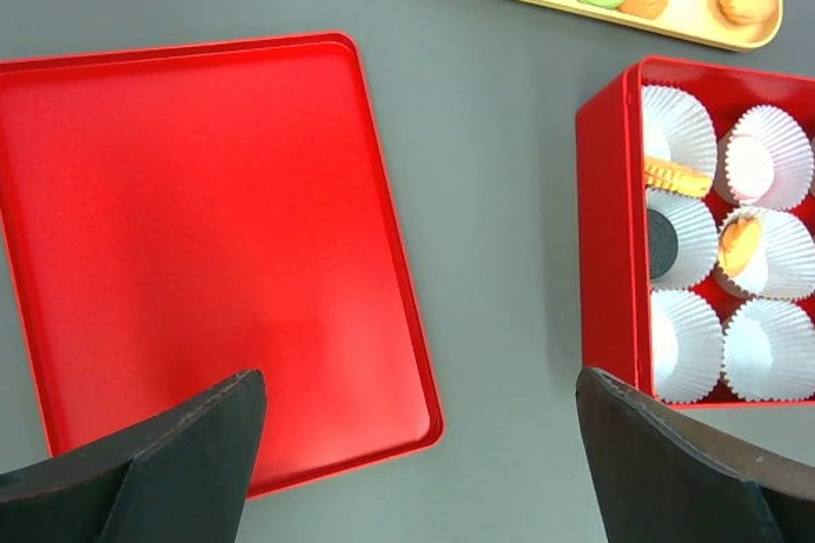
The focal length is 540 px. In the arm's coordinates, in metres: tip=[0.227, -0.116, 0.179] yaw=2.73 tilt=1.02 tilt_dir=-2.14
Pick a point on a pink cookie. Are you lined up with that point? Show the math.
Pink cookie: pixel (748, 160)
Going straight down, the gripper lands at: (350, 384)
Gap right in the picture ≈ 0.271 m
Gap up in the picture ≈ 0.152 m
Picture right, in the arm's axes = (cos(yaw), sin(yaw)) = (cos(2.73), sin(2.73)) = (-0.916, 0.400)
Picture up, in the arm's axes = (-sin(yaw), cos(yaw)) = (-0.400, -0.916)
Move = gap right × picture right + gap up × picture up = 0.271 × (-0.916, 0.400) + 0.152 × (-0.400, -0.916) = (-0.309, -0.031) m
New position = tip + move = (0.227, -0.116) + (-0.309, -0.031) = (-0.082, -0.147) m
Distance to move = √((-0.309)² + (-0.031)²) = 0.311 m
Lined up (within 0.02 m)? 0.311 ≥ 0.02, so no
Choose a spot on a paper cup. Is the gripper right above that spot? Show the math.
Paper cup: pixel (772, 343)
Going straight down, the gripper lands at: (350, 384)
Gap right in the picture ≈ 0.279 m
Gap up in the picture ≈ 0.026 m
Picture right, in the arm's axes = (cos(yaw), sin(yaw)) = (cos(2.73), sin(2.73)) = (-0.916, 0.400)
Picture up, in the arm's axes = (-sin(yaw), cos(yaw)) = (-0.400, -0.916)
Move = gap right × picture right + gap up × picture up = 0.279 × (-0.916, 0.400) + 0.026 × (-0.400, -0.916) = (-0.266, 0.088) m
New position = tip + move = (0.227, -0.116) + (-0.266, 0.088) = (-0.039, -0.028) m
Distance to move = √((-0.266)² + 0.088²) = 0.280 m
Lined up (within 0.02 m)? 0.280 ≥ 0.02, so no
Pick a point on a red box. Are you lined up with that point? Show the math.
Red box: pixel (612, 223)
Going straight down, the gripper lands at: (350, 384)
Gap right in the picture ≈ 0.148 m
Gap up in the picture ≈ 0.093 m
Picture right, in the arm's axes = (cos(yaw), sin(yaw)) = (cos(2.73), sin(2.73)) = (-0.916, 0.400)
Picture up, in the arm's axes = (-sin(yaw), cos(yaw)) = (-0.400, -0.916)
Move = gap right × picture right + gap up × picture up = 0.148 × (-0.916, 0.400) + 0.093 × (-0.400, -0.916) = (-0.173, -0.026) m
New position = tip + move = (0.227, -0.116) + (-0.173, -0.026) = (0.054, -0.142) m
Distance to move = √((-0.173)² + (-0.026)²) = 0.175 m
Lined up (within 0.02 m)? 0.175 ≥ 0.02, so no
